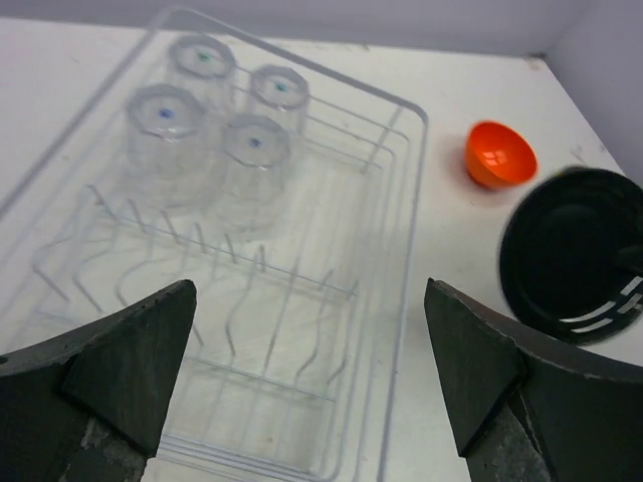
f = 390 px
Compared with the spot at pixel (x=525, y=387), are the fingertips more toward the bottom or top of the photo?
Top.
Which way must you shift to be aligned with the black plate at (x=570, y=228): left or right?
Right.
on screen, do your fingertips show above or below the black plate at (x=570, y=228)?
Below.
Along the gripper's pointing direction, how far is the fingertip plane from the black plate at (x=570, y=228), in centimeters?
15 centimeters.
